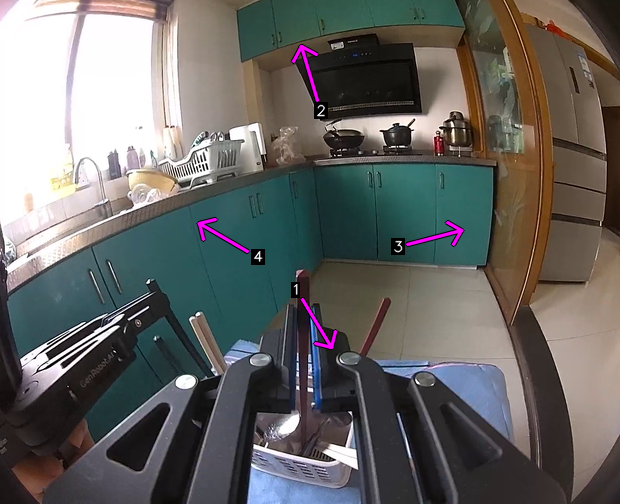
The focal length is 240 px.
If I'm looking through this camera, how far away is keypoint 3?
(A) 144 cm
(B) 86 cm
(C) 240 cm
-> A
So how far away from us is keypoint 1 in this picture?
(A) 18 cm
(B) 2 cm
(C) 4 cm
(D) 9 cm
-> D
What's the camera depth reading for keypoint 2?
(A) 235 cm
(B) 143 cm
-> B
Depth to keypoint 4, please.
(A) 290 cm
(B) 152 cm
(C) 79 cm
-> C
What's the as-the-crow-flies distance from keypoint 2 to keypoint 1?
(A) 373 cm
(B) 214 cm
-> B
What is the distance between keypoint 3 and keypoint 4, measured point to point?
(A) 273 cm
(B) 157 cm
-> B
